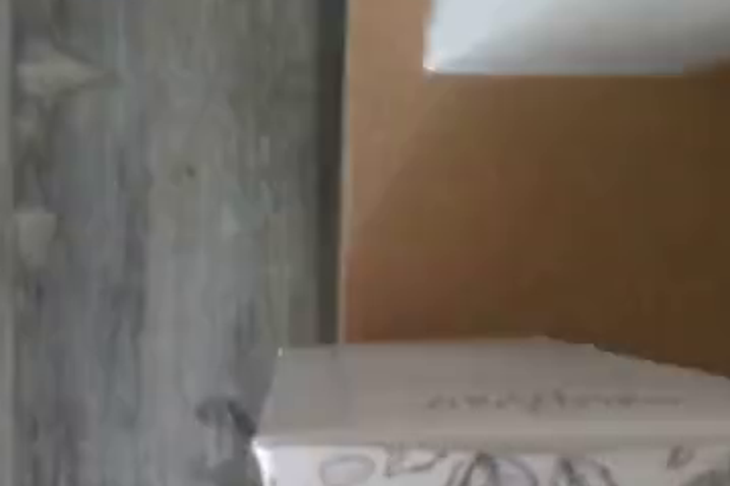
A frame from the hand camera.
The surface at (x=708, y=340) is 0.0 cm above the shelf.
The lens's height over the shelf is 31.4 cm.
